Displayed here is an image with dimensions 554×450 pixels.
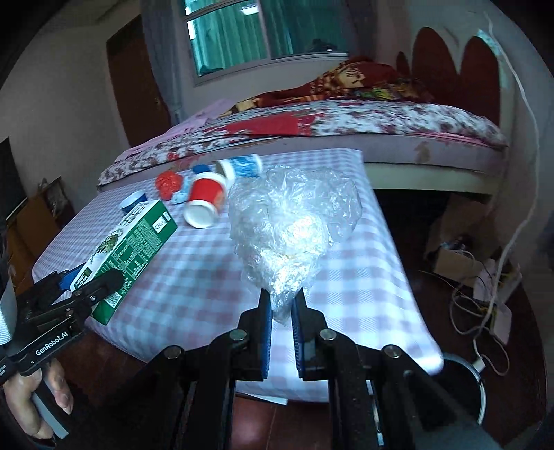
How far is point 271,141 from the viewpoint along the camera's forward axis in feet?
1.963

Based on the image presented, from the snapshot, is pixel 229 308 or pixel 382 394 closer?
pixel 382 394

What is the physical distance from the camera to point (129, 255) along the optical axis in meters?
0.156

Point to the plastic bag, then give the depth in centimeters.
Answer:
(294,228), 10.9 centimeters

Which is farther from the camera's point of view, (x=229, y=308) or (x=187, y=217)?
(x=187, y=217)

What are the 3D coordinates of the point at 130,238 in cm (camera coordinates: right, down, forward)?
(-13.3, 0.0, 15.7)

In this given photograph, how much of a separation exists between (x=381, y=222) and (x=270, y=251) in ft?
0.742

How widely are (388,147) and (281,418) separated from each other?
2.684 ft

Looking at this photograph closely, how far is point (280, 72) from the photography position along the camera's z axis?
1.538 meters

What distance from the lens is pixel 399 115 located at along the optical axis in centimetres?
50.6

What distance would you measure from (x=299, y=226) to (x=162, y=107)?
101.76 inches

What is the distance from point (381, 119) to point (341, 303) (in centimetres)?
58.6

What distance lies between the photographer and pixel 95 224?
0.486 m

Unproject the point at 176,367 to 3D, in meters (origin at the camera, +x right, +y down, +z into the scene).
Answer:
(-0.035, 0.044, 0.056)

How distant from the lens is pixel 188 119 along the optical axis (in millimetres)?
1485

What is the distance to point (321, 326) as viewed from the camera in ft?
0.273

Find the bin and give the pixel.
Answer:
[480, 388]

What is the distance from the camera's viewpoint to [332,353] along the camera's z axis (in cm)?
6.7

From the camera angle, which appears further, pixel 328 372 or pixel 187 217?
pixel 187 217
